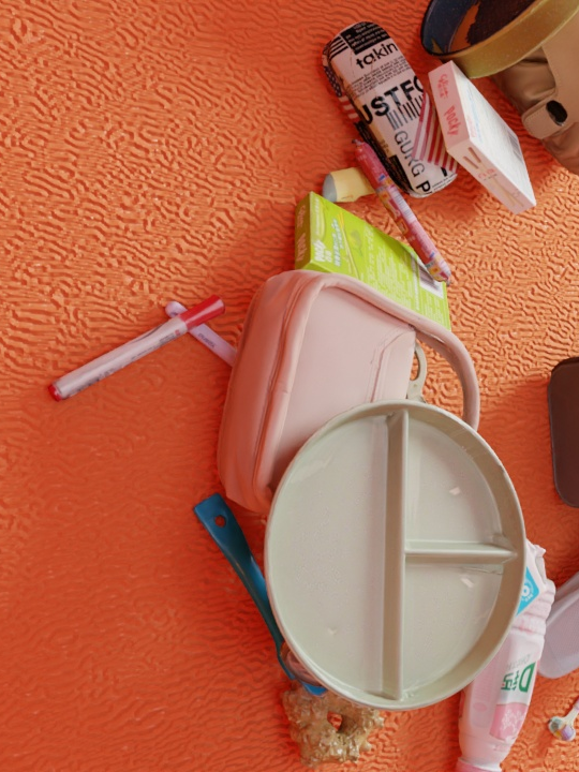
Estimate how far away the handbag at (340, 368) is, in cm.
80.7
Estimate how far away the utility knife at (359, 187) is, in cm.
90.9
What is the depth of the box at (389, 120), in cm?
89.1
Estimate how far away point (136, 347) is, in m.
0.728
